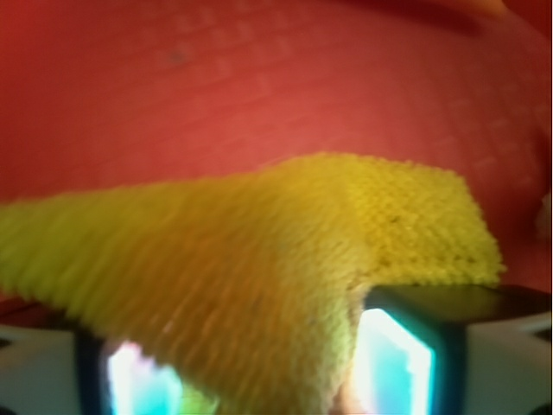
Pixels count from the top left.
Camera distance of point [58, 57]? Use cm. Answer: ~8.1 cm.
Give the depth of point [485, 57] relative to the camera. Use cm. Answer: ~7.6 cm.
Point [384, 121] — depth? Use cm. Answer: ~7.6 cm.
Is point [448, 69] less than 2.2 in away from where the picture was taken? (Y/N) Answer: N.
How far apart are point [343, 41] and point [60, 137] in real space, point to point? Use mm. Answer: ~85 mm.
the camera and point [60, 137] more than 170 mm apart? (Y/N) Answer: N.
